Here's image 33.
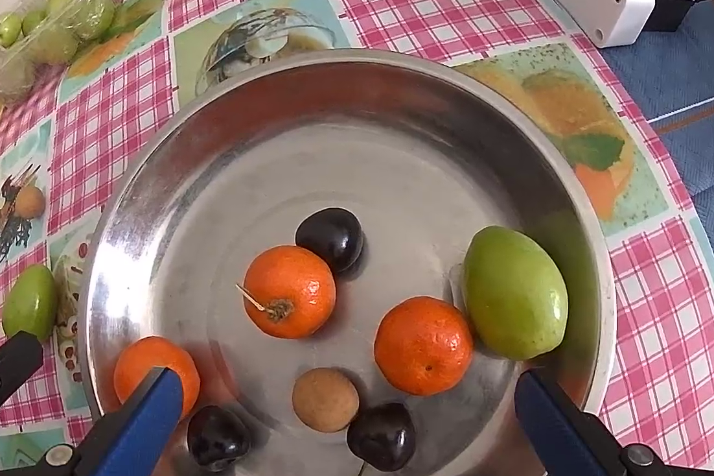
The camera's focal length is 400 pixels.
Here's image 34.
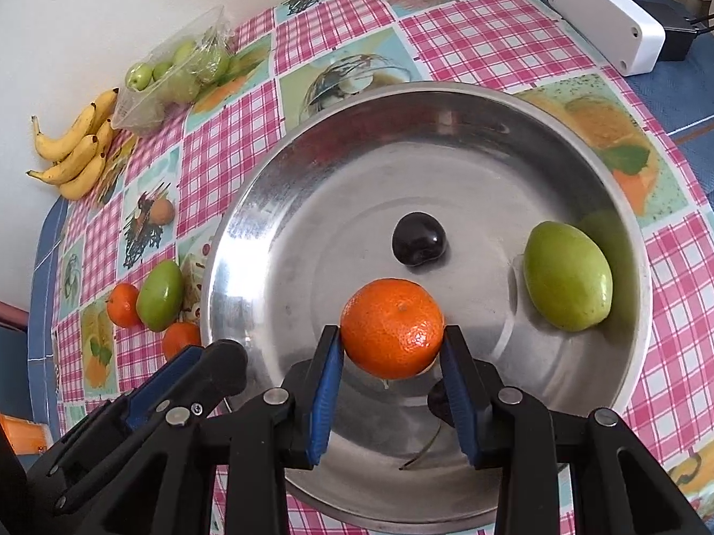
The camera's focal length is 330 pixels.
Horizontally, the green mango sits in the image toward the left.
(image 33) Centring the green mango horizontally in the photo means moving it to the right.
